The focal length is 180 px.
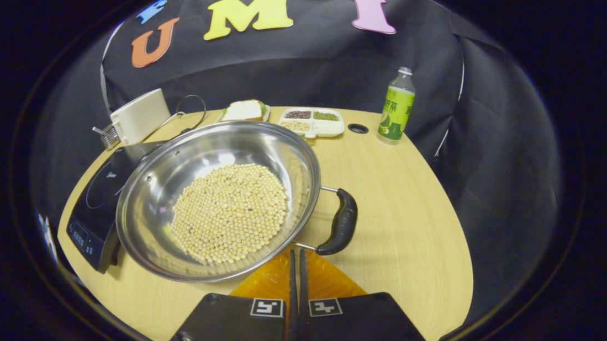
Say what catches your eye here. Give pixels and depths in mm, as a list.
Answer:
- pale wooden desk (404, 211): 231 mm

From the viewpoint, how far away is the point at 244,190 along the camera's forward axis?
0.231m

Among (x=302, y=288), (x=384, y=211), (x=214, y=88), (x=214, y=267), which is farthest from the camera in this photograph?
(x=214, y=88)

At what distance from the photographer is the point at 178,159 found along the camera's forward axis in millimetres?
237

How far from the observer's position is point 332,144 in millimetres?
379

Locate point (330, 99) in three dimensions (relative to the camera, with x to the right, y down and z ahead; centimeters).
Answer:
(10.9, -32.7, 66.1)

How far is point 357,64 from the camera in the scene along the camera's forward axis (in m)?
0.548

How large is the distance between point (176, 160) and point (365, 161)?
341 millimetres

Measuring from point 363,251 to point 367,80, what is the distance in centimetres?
68.5

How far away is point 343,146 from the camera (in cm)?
37.4

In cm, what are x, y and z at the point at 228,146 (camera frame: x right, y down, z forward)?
(-12.0, -4.6, 26.6)

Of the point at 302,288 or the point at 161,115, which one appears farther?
the point at 161,115

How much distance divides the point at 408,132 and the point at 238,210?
779mm

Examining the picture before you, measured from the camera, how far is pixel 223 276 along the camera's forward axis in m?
0.097

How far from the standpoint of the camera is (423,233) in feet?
0.646

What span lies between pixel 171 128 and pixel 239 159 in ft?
1.415

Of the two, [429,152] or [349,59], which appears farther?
[429,152]

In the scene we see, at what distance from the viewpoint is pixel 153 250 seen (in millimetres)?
128
